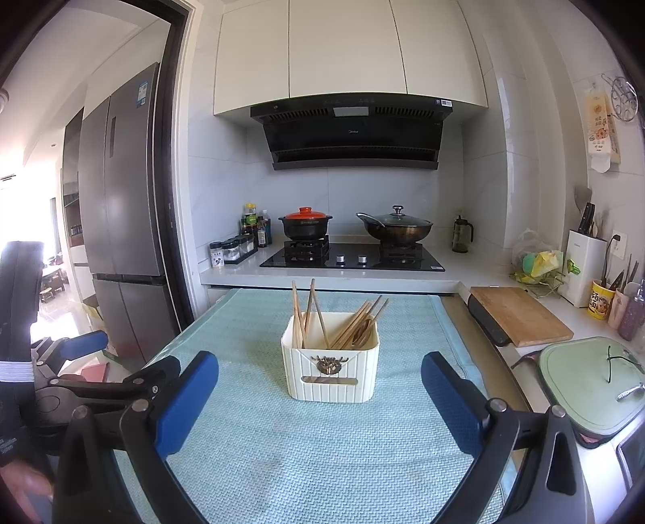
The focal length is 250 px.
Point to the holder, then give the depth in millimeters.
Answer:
(330, 373), 381 millimeters

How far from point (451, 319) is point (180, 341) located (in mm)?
773

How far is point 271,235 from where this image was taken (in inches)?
55.33

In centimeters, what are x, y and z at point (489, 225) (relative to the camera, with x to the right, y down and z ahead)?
(75.4, -23.8, 88.7)

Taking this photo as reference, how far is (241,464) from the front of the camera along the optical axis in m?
0.281

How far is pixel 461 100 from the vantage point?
70.3cm

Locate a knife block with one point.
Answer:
(582, 266)

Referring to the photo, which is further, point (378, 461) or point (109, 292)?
point (109, 292)

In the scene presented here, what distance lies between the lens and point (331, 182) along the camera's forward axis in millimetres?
1286

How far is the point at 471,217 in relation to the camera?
107.6 centimetres

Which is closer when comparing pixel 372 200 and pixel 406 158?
pixel 406 158

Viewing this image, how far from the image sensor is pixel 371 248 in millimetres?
1194

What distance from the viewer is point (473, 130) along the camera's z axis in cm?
88.4

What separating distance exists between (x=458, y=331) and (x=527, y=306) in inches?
8.95

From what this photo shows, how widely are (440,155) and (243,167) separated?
1.107m

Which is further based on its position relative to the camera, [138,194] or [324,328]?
[138,194]

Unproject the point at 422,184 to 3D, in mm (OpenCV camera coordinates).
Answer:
(563, -514, 1197)

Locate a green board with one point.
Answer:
[592, 382]

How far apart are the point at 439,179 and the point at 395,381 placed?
3.792 ft

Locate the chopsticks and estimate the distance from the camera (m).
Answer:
[308, 313], 0.483 m

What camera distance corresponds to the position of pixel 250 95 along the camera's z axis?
847 millimetres
